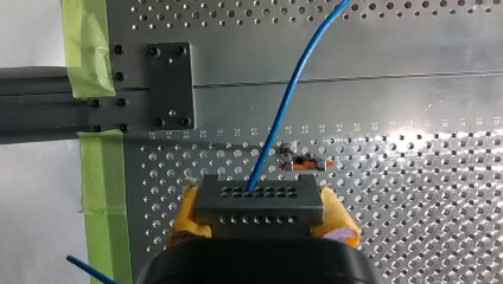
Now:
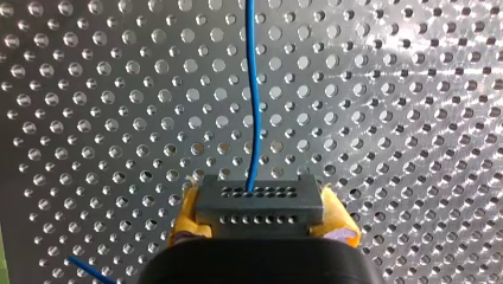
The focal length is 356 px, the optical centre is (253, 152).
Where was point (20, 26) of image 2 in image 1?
[163, 232]
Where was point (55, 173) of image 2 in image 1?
out of view
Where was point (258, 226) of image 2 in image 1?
moved
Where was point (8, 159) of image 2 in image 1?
out of view
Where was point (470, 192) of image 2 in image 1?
out of view
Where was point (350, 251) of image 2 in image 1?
on the gripper
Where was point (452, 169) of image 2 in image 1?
out of view
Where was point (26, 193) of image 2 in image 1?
out of view
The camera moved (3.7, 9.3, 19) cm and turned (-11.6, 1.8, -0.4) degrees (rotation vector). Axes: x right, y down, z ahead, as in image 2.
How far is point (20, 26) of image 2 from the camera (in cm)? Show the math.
In image 1: (163, 232)
Lens distortion: small
With the camera's turn undone = (163, 232) rotated by (11.6, -1.8, 0.4) degrees = (153, 158)
Parallax in x = 153 - 20 = 133 px
Pixels from centre = 153 - 253 = -100 px
Depth = (focal length · move right - pixels from centre · move ahead) / parallax = (356 · 3.7 - (-100) · 19) / 133 = (1317.2 - (-1900)) / 133 = 3217.2 / 133 = 24.2 cm
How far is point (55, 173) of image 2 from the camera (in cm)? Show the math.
In image 1: out of view, so can't triangulate
Estimated depth ≈ 27.0 cm
